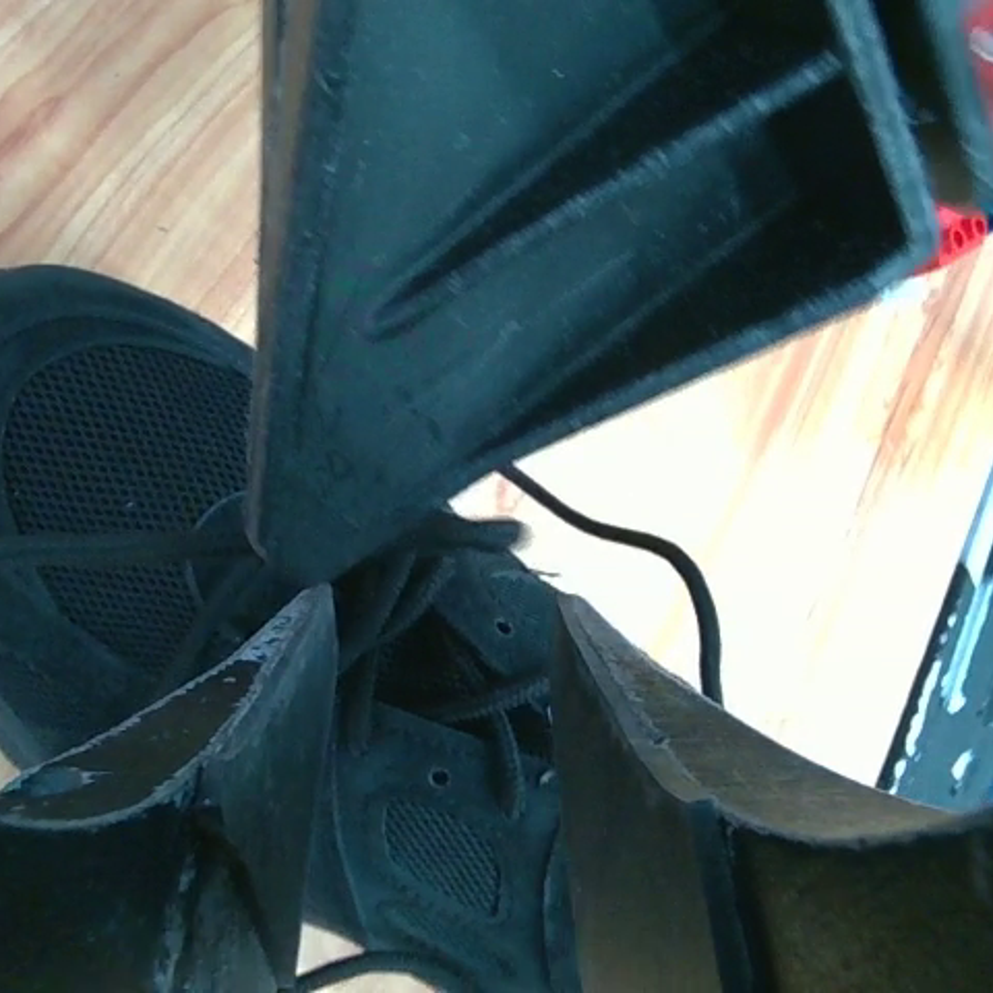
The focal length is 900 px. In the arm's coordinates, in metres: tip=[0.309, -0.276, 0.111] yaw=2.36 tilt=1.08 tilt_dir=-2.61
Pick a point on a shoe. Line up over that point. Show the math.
Shoe: pixel (83, 580)
Going straight down, the gripper lands at: (276, 612)
Offset right in the image: about -0.052 m
Offset up in the image: about 0.004 m
Image right, in the arm's axes = (cos(yaw), sin(yaw)) = (cos(2.36), sin(2.36)) = (-0.710, 0.704)
Image up, in the arm's axes = (-sin(yaw), cos(yaw)) = (-0.704, -0.710)
Move = offset right * image right + offset up * image up = -0.052 * (-0.710, 0.704) + 0.004 * (-0.704, -0.710) = (0.034, -0.039) m
New position = tip + move = (0.309, -0.276) + (0.034, -0.039) = (0.343, -0.315) m
Length of the move = sqrt(0.034^2 + (-0.039)^2) = 0.052 m
Already lined up (within 0.02 m)? 0.052 >= 0.02, so no
